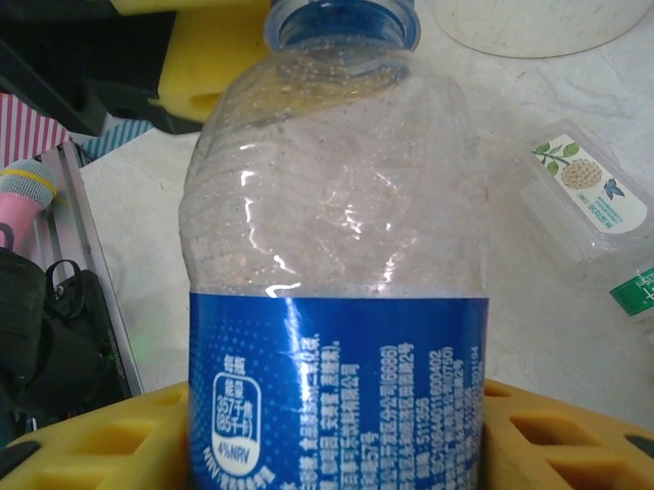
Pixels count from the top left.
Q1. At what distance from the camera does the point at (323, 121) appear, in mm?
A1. 66mm from the camera.

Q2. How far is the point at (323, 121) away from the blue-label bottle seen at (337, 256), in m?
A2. About 0.023m apart.

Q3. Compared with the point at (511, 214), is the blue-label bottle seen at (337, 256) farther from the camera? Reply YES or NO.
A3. NO

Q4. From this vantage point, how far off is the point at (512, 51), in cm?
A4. That's 40.4cm.

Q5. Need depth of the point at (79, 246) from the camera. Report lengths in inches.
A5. 15.8in or so.

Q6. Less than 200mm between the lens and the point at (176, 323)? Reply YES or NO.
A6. NO

